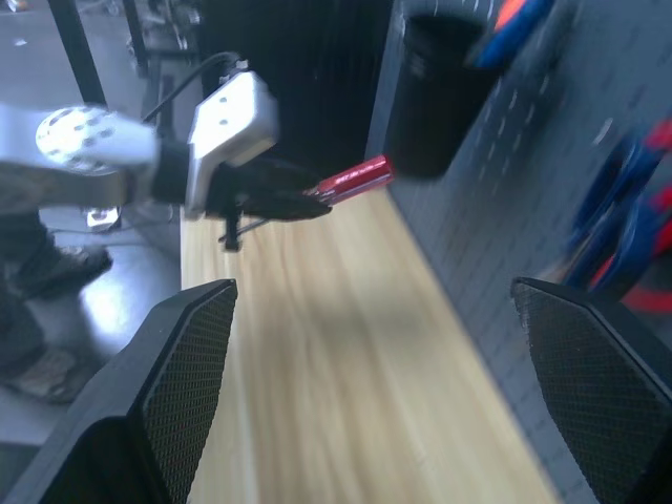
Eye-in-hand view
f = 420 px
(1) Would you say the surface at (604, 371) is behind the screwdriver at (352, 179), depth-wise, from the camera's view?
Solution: no
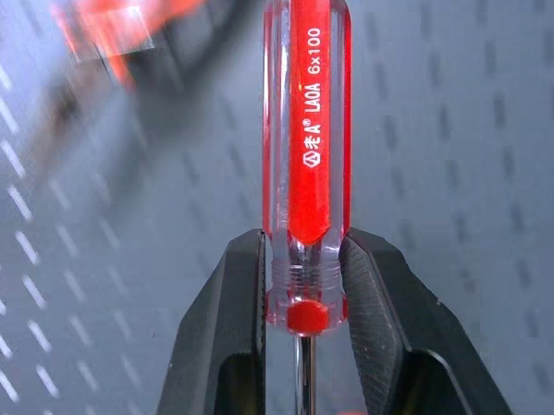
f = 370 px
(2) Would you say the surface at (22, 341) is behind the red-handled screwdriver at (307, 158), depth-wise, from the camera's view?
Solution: yes
